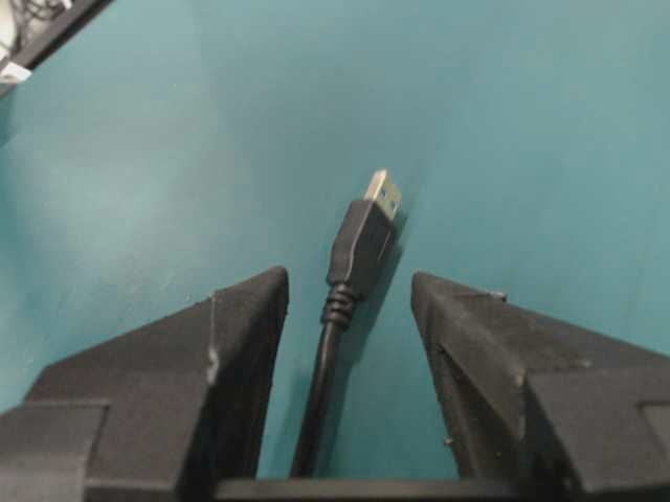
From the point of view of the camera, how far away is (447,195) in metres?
0.214

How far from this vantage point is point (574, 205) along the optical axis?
0.217m

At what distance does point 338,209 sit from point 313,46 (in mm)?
70

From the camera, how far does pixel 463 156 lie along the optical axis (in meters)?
0.223

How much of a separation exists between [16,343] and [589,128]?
0.631 ft

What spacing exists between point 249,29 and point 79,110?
6.7cm

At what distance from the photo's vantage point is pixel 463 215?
8.30 inches

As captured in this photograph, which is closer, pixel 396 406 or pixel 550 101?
pixel 396 406

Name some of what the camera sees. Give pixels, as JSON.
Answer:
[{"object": "wire", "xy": [345, 294]}]

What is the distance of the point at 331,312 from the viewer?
176 mm

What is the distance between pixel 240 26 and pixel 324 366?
0.435ft

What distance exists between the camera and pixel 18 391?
0.558 ft

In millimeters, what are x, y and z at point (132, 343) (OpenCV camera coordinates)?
(-26, 11, 89)

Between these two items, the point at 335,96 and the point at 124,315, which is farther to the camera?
the point at 335,96

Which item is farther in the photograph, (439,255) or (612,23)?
(612,23)

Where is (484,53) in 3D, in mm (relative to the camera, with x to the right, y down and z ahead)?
(55, -75, 245)

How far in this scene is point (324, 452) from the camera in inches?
6.60

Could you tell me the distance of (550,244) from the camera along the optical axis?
20.9cm
